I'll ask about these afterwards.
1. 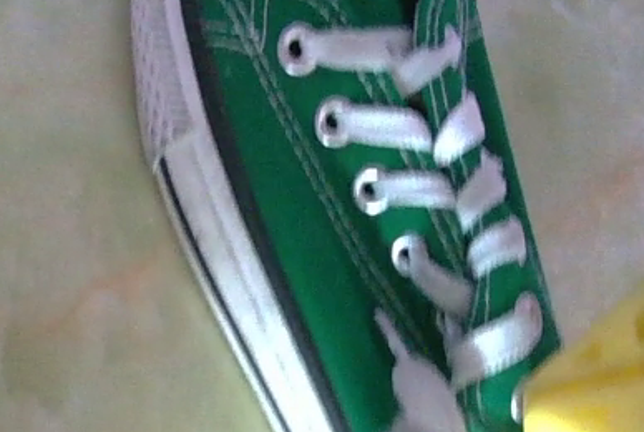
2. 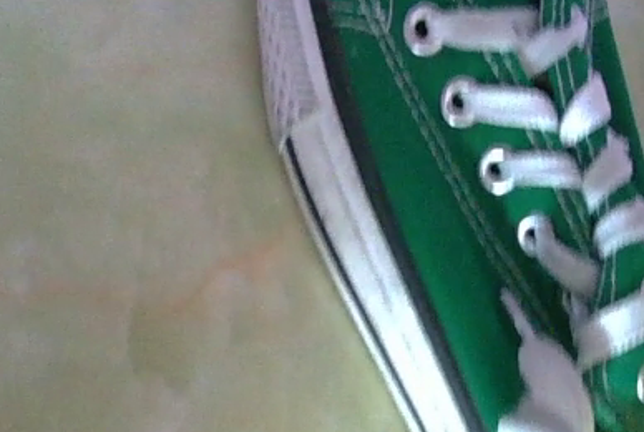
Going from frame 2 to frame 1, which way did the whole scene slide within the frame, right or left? Left
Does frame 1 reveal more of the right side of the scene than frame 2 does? Yes
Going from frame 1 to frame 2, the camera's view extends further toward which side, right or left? Left
